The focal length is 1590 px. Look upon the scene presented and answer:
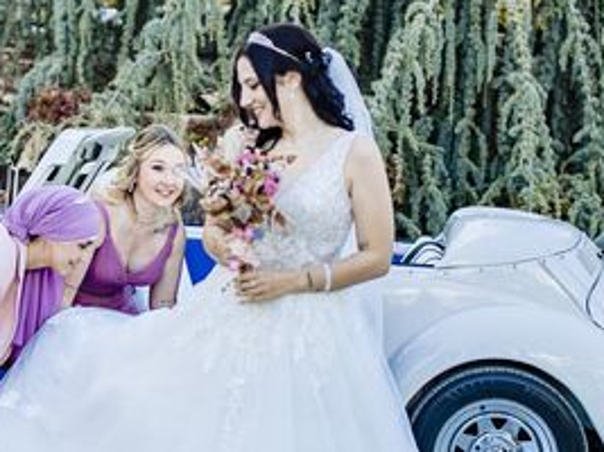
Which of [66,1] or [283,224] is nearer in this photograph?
[283,224]

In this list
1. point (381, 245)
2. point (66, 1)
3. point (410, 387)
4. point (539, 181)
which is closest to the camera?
point (381, 245)

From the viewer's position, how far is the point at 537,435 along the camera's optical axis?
6596mm

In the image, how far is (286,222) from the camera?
511 centimetres

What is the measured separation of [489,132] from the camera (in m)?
11.5

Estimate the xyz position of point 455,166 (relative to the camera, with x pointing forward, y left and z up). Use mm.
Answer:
(11165, -1067, 414)

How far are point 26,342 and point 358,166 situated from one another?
1328mm

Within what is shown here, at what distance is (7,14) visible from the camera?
43.4 ft

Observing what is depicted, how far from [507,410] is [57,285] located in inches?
81.8

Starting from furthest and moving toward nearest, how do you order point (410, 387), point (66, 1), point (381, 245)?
point (66, 1) > point (410, 387) > point (381, 245)

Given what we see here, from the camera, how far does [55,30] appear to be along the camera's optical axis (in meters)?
12.5

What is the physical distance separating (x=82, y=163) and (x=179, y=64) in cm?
418

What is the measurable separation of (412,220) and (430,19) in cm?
137

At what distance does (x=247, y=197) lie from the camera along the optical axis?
5.00m

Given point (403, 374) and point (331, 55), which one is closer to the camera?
point (331, 55)

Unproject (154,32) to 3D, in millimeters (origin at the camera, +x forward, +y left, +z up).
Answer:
(11245, 1039, 1363)

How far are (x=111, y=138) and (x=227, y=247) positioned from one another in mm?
2244

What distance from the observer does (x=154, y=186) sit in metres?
5.81

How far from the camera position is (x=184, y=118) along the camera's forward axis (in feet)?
36.8

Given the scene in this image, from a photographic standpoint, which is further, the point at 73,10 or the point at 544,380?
the point at 73,10

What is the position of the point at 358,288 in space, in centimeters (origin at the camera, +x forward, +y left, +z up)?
(520, -18, -20)

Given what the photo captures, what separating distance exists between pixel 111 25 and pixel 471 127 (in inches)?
129

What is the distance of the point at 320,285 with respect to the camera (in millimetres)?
5017
